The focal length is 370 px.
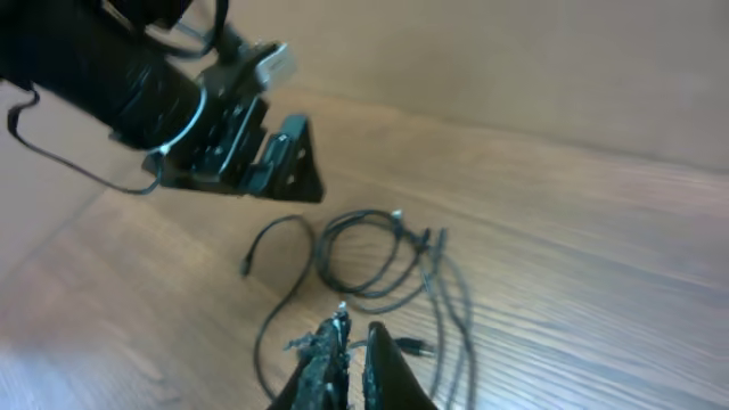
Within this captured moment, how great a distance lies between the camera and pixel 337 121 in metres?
0.69

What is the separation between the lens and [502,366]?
1.212ft

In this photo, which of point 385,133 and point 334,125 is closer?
point 385,133

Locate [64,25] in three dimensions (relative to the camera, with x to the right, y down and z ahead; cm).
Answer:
(-14.5, -8.6, 17.8)

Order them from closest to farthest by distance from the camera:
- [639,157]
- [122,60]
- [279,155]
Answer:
[122,60]
[279,155]
[639,157]

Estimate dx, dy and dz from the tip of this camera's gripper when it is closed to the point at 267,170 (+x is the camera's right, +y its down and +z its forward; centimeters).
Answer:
(-6.4, -5.7, 15.6)

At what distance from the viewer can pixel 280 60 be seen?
0.30m

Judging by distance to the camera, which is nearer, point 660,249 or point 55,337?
point 660,249

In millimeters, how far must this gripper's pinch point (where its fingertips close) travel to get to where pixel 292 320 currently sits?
402

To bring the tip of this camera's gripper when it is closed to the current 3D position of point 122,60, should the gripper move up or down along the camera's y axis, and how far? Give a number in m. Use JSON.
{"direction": "up", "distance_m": 0.113}

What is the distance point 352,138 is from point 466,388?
1.408 feet

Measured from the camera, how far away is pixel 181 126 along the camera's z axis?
0.23 m

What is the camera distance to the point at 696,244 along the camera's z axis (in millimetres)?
386

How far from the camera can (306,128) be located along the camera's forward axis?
0.27 metres

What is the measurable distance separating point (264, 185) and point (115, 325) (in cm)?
47.4

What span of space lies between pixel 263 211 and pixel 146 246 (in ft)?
0.74

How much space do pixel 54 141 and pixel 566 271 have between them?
2.906ft

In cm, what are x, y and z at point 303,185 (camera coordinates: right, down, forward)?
(-4.5, -1.4, 28.8)

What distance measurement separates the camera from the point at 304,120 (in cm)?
26.7

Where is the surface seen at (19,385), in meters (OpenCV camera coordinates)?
(-0.498, 0.266, 0.537)

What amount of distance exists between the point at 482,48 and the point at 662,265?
32.5 centimetres

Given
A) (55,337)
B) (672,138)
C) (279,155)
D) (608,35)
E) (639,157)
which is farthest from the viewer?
(55,337)

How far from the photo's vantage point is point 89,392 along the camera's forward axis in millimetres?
494

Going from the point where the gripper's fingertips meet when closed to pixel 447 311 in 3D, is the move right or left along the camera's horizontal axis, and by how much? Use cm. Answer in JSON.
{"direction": "right", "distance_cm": 9.8}

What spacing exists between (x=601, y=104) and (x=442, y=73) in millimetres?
213

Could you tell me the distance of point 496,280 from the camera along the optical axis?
424 mm

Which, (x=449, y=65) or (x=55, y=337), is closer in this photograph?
(x=449, y=65)
